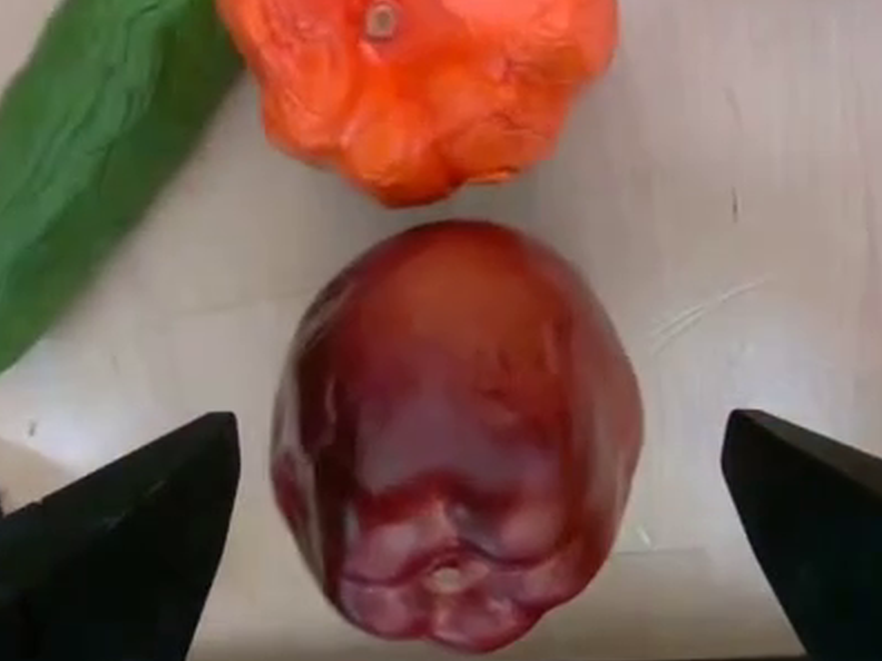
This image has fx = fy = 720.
Question: Horizontally in the frame, is the hand to the right or left of the cucumber?
Answer: Right.

Question: If the robot picked up the dark red apple, which way would it have to carry it in the image to reach the orange pepper, down or up?
Answer: Up.

Question: Assuming the dark red apple stays put, should the cucumber be carried down or up in the picture to reach it?
Answer: Down.

